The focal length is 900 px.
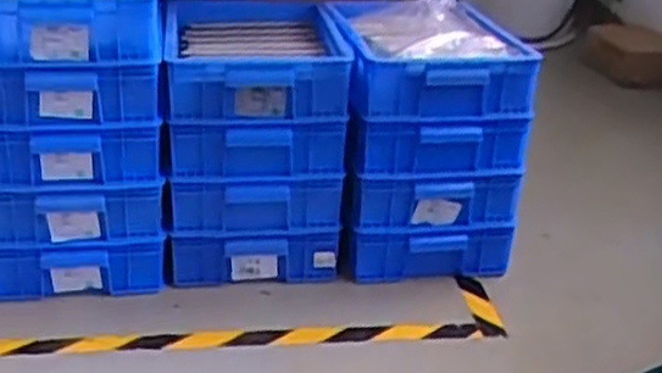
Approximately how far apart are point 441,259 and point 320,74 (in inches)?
15.77

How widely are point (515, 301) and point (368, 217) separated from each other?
0.913 ft

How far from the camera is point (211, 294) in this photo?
4.942 ft

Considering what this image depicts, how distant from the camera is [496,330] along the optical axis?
1.46 meters

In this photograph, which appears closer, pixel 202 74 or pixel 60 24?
pixel 60 24

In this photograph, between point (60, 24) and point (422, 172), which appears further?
point (422, 172)

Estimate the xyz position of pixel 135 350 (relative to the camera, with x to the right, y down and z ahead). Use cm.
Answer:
(-29.7, 24.9, 136.1)

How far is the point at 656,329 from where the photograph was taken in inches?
61.04

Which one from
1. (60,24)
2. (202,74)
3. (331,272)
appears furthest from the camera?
(331,272)

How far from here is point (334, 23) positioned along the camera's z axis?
1725 millimetres

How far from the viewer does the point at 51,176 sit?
1.36 m

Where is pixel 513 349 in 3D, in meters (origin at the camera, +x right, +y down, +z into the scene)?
(0.292, 0.260, 1.447)

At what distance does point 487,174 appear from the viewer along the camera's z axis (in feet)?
5.04

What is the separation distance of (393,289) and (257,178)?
31.0cm

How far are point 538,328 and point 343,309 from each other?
0.32m

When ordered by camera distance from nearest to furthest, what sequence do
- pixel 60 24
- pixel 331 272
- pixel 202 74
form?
pixel 60 24 → pixel 202 74 → pixel 331 272

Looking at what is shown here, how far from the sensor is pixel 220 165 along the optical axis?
1459 millimetres

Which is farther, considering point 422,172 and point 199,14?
point 199,14

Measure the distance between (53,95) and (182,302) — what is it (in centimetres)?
40.2

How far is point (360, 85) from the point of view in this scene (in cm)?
146.5

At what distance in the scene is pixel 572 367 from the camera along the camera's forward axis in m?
1.49

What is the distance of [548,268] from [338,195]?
0.38 meters

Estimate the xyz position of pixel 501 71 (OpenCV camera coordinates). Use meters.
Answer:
(0.280, -0.189, 1.474)
